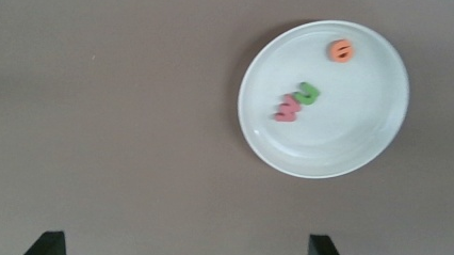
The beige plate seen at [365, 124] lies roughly 0.399 meters from the fingertips.
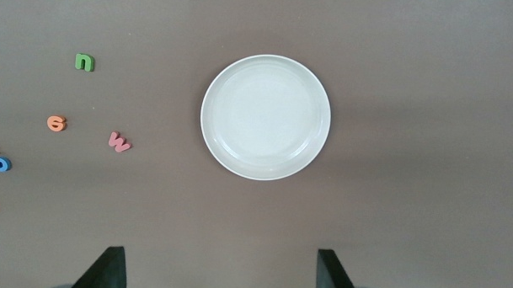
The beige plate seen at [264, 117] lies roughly 0.369 meters from the fingertips.
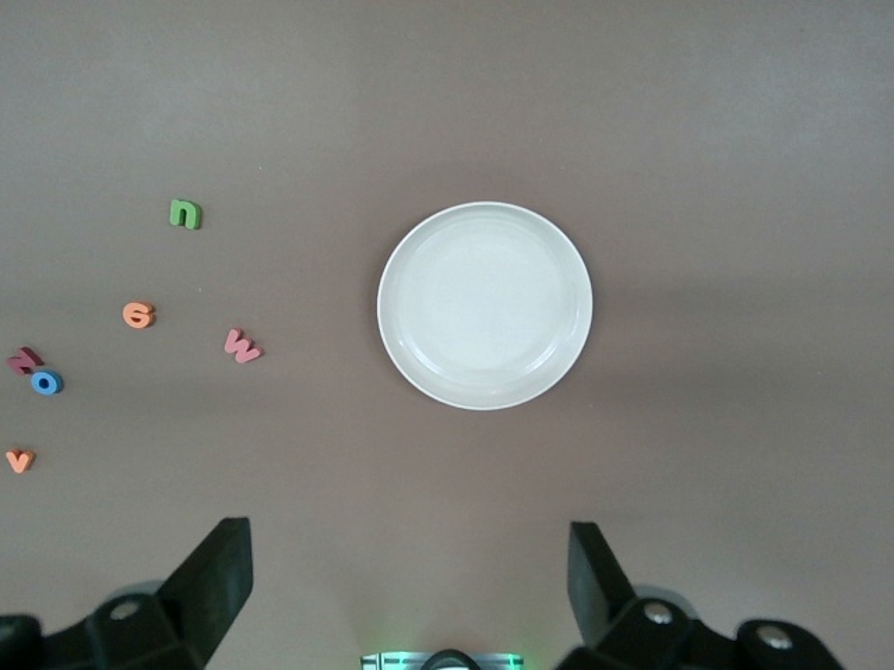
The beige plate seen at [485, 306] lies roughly 0.370 meters from the fingertips.
